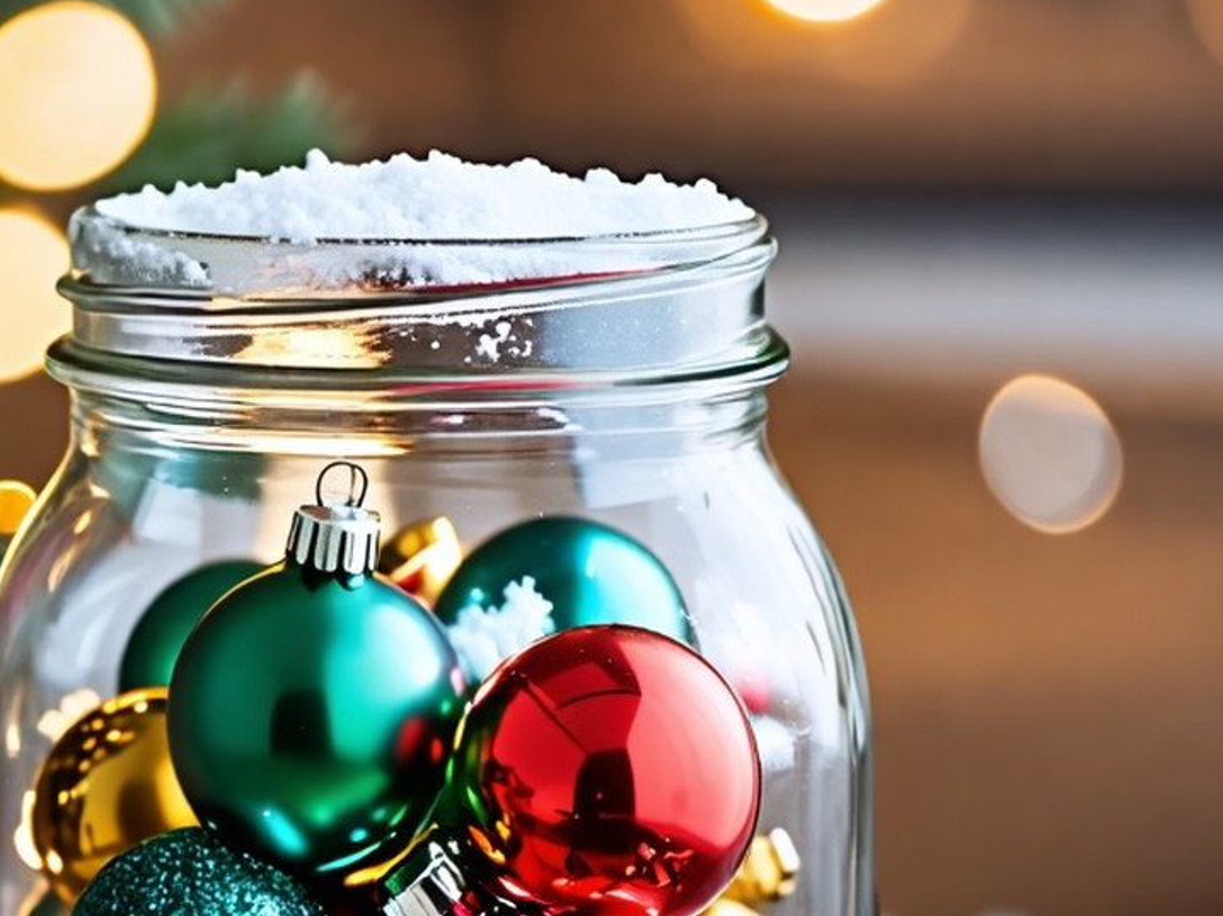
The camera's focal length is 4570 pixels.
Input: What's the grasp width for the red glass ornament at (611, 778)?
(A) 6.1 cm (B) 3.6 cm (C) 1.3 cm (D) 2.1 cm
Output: B
